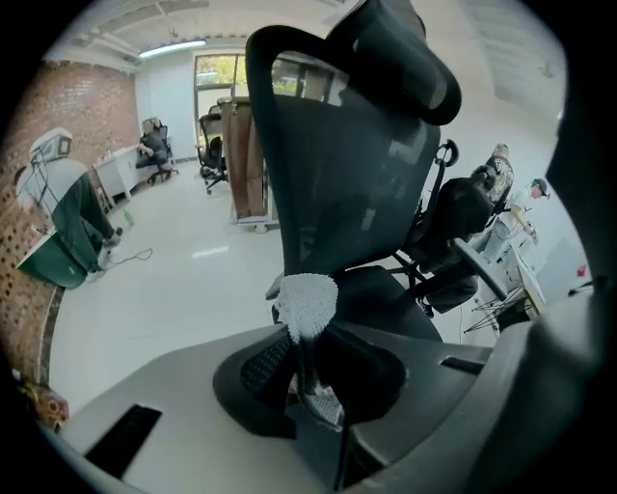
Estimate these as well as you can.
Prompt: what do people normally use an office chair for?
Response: sitting at a desk

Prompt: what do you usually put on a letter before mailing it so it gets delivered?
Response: an address and a stamp

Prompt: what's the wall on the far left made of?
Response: it looks like a brick wall.

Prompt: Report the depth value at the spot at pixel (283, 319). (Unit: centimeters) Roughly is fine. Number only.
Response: 9

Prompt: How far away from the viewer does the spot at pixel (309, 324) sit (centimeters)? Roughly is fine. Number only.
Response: 9

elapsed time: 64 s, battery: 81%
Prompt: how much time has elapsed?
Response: 64 s

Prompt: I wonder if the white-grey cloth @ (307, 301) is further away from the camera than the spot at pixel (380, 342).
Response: Yes

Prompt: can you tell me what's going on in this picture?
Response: a gripper camera looks out over a bright room with a white floor, a big black mesh chair up close and several people around the sides.

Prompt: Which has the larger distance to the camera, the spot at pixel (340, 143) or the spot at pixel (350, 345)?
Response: spot at pixel (340, 143)

